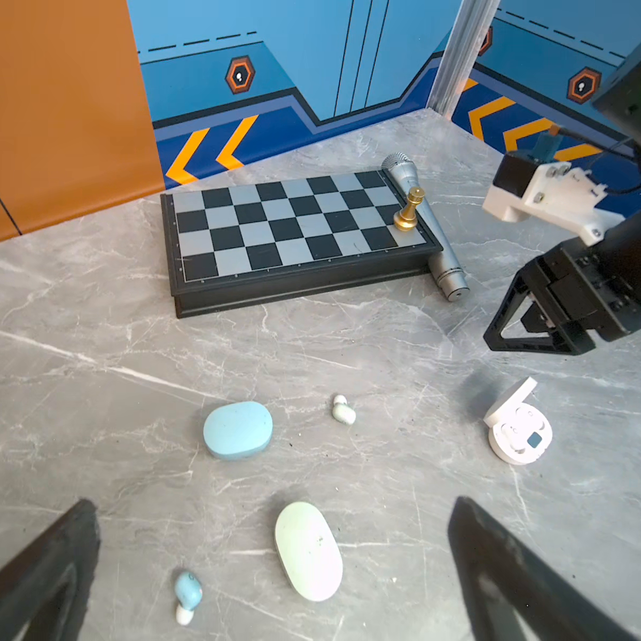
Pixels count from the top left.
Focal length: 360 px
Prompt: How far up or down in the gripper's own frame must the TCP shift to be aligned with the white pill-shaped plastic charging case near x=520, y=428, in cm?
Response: down: 15.2 cm

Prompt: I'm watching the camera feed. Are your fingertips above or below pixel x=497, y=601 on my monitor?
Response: above

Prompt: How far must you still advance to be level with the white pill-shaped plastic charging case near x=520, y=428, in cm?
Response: 19.1 cm

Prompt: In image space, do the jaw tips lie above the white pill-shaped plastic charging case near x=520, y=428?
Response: no

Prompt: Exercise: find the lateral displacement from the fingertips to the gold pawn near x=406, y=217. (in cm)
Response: right: 16.4 cm

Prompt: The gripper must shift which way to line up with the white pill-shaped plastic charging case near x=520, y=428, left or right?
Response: right

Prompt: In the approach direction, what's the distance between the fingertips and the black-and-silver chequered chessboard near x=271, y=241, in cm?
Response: 34.8 cm

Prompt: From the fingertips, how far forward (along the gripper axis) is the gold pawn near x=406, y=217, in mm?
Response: 371 mm

